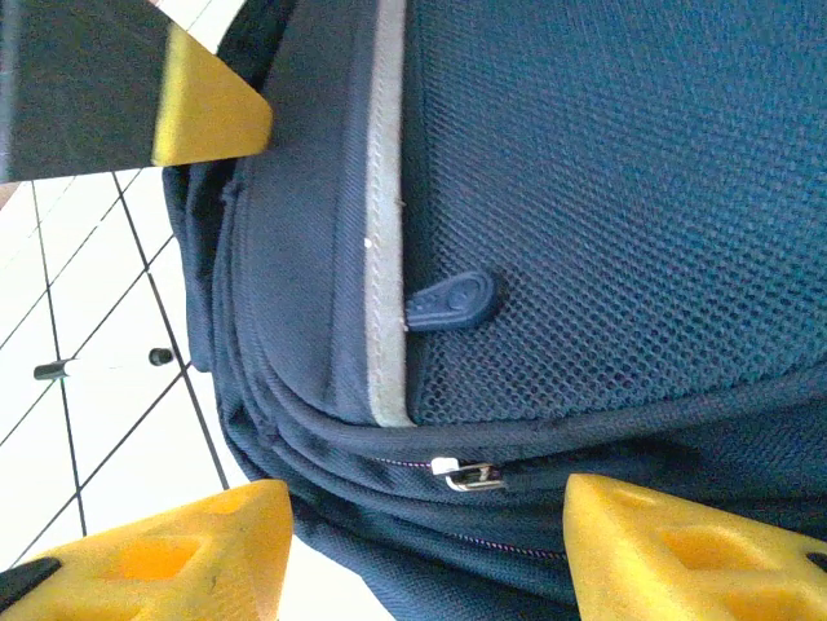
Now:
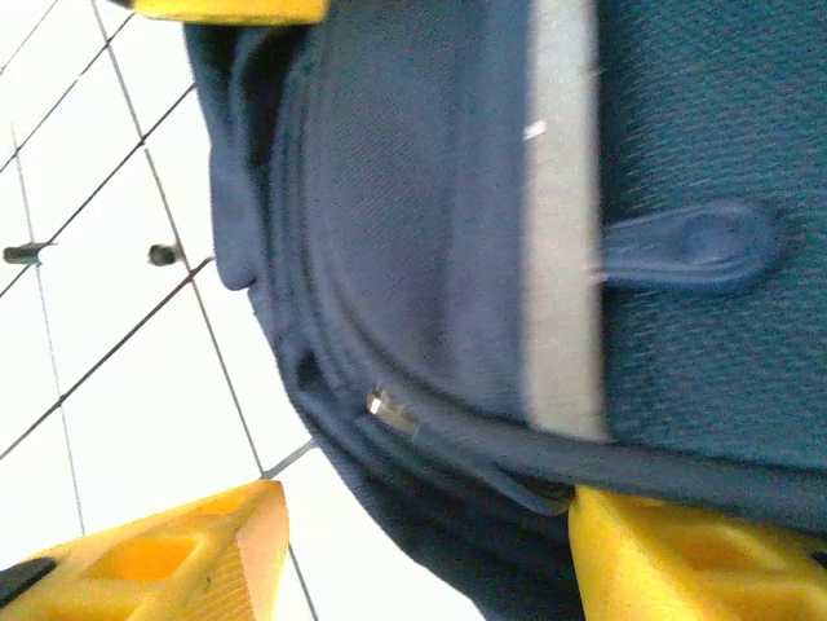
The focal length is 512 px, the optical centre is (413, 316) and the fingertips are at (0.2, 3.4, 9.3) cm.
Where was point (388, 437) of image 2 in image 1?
[291, 456]
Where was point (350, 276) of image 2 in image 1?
[270, 346]
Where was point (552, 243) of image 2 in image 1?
[380, 309]
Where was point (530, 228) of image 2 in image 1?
[369, 301]
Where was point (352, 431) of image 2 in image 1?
[269, 458]
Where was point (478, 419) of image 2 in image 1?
[345, 427]
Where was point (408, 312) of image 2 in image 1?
[309, 366]
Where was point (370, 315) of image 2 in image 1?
[285, 371]
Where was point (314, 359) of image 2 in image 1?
[244, 407]
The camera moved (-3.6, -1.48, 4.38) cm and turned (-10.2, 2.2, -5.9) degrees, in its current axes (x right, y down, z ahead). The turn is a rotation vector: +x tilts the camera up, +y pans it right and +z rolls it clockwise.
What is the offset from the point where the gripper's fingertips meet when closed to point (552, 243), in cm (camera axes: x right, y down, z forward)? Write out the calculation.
Same point in image 1: (380, 309)
Lens distortion: small
Without the rotation = (380, 309) rotated by (10.2, -2.2, 5.9) degrees = (365, 212)
Parallax in x = 365 - 552 = -187 px
Pixels from centre = 365 - 413 = -48 px
Depth = (focal length × move right - pixels from centre × move ahead) / parallax = (512 × (-3.6) - (-48) × 4.38) / (-187) = (-1843.2 - (-210.24)) / (-187) = -1632.96 / (-187) = 8.7 cm
Right of the camera = (x - centre x) × depth / focal length = (552 - 413) × 8.7 / 512 = 2.4 cm
Down from the camera = (y - centre y) × depth / focal length = (243 - 316) × 8.7 / 512 = -1.2 cm
From the fingertips = (right, down, depth) - fingertips = (2.4, -1.2, 8.7) - (0.2, 3.4, 9.3) = (2.2, -4.6, -0.6) cm
Would closing now pinch that exact spot? no
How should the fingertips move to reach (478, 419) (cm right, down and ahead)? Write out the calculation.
Same point in image 1: (345, 427)
Lens distortion: small
Without the rotation = (345, 427) rotated by (10.2, -2.2, 5.9) degrees = (320, 326)
Parallax in x = 320 - 478 = -158 px
Pixels from centre = 320 - 413 = -93 px
Depth = (focal length × move right - pixels from centre × move ahead) / parallax = (512 × (-3.6) - (-93) × 4.38) / (-158) = (-1843.2 - (-407.34)) / (-158) = -1435.86 / (-158) = 9.1 cm
Right of the camera = (x - centre x) × depth / focal length = (478 - 413) × 9.1 / 512 = 1.2 cm
Down from the camera = (y - centre y) × depth / focal length = (419 - 316) × 9.1 / 512 = 1.8 cm
From the fingertips = (right, down, depth) - fingertips = (1.2, 1.8, 9.1) - (0.2, 3.4, 9.3) = (1.0, -1.6, -0.2) cm
Would closing now pinch that exact spot? maybe
